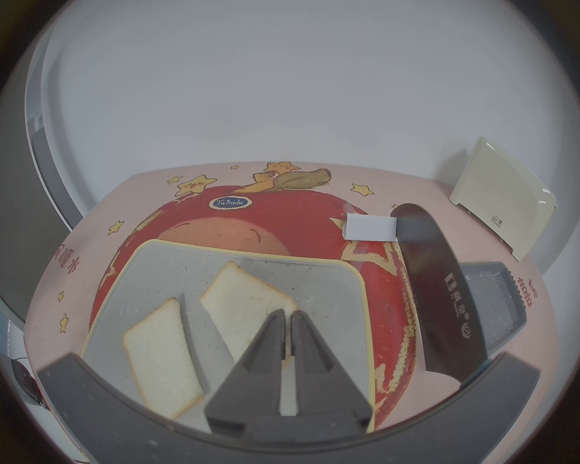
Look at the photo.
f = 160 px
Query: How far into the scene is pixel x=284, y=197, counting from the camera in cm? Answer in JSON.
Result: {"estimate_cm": 22.9}
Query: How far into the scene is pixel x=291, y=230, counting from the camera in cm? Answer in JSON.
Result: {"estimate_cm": 18.0}
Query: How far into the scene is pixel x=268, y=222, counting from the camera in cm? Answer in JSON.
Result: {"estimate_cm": 19.0}
